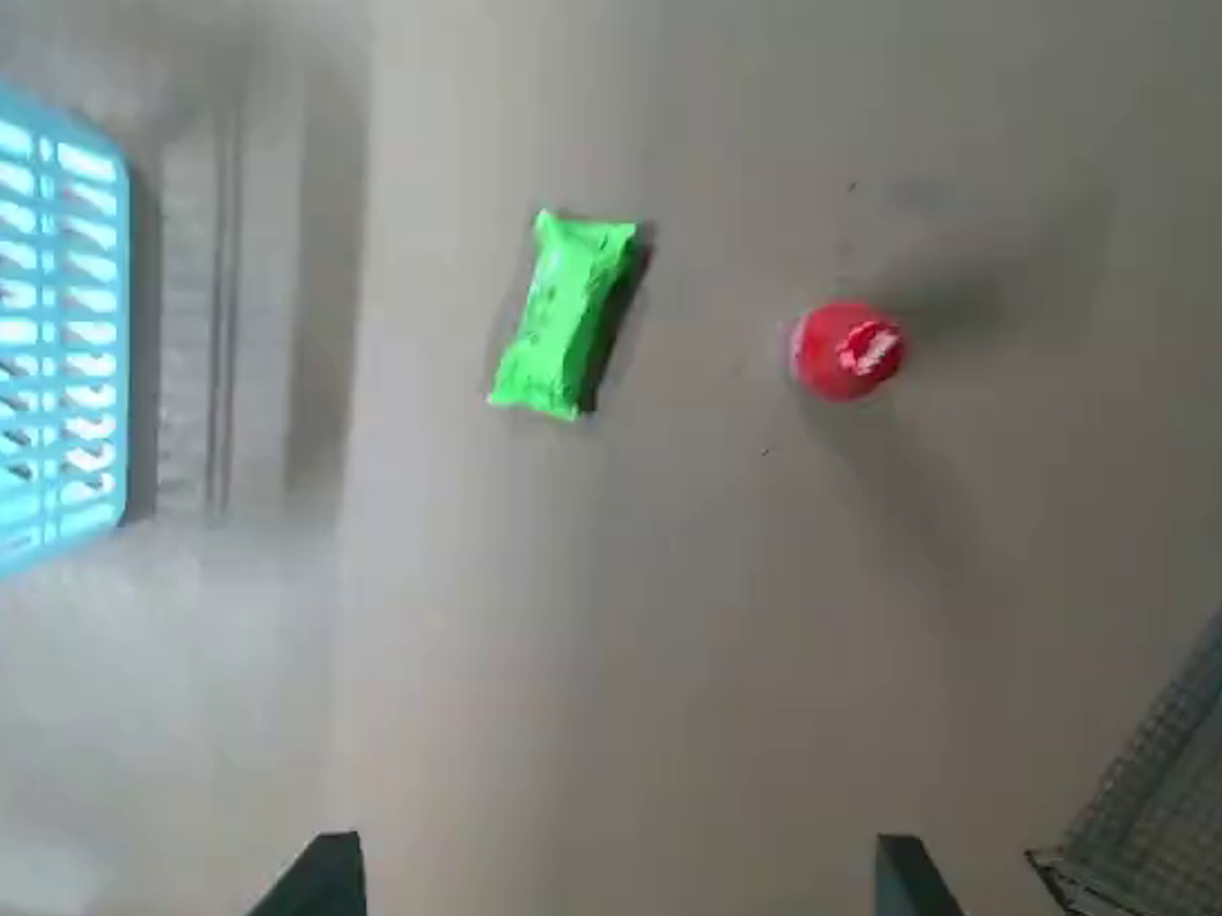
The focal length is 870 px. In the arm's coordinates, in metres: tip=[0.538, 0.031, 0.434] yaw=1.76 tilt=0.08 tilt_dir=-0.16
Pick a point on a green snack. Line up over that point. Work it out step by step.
Green snack: at (584, 255)
Where the gripper would land: (679, 502)
Offset right in the image ~ -0.054 m
Offset up in the image ~ 0.153 m
Image right, in the arm's axes = (cos(yaw), sin(yaw)) = (cos(1.76), sin(1.76)) = (-0.188, 0.982)
Image up, in the arm's axes = (-sin(yaw), cos(yaw)) = (-0.982, -0.188)
Move = offset right * image right + offset up * image up = -0.054 * (-0.188, 0.982) + 0.153 * (-0.982, -0.188) = (-0.140, -0.082) m
Target = tip + move = (0.538, 0.031) + (-0.140, -0.082) = (0.398, -0.051) m
Distance to move = sqrt((-0.140)**2 + (-0.082)**2) = 0.162 m
Lined up before the move (within 0.02 m)? 0.162 >= 0.02, so no
